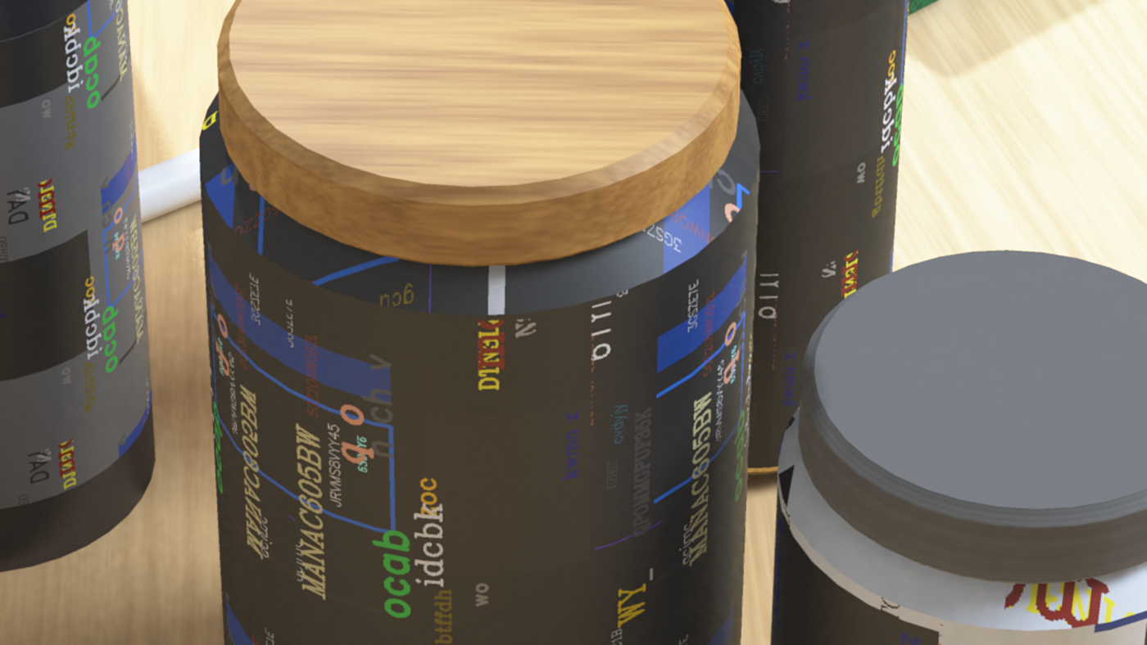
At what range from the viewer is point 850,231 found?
850 mm

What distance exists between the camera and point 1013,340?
2.437ft

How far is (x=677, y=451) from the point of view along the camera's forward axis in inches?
29.41

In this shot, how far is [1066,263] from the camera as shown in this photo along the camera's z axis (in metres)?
0.76

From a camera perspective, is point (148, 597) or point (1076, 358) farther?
point (148, 597)

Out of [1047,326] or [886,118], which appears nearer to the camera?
[1047,326]

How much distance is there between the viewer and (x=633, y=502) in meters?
0.75

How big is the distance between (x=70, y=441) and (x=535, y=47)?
15.8 cm

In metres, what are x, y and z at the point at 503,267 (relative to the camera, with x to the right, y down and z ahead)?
(-0.011, -0.008, 0.714)

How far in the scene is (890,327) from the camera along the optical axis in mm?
745

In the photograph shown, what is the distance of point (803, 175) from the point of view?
2.743 feet

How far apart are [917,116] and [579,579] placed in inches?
9.75

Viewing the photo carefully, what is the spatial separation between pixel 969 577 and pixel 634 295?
6.6 cm

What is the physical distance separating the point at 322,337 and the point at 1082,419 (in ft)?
0.38

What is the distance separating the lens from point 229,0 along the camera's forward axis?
3.303 ft

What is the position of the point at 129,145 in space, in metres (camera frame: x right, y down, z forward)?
(-0.078, -0.031, 0.834)

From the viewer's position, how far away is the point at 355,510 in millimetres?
743

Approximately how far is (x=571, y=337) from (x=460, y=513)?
3.7cm

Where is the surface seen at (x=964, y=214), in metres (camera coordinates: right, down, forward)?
(0.078, -0.022, 0.947)

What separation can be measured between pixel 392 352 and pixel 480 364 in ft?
0.04

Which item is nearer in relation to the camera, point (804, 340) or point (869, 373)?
point (869, 373)
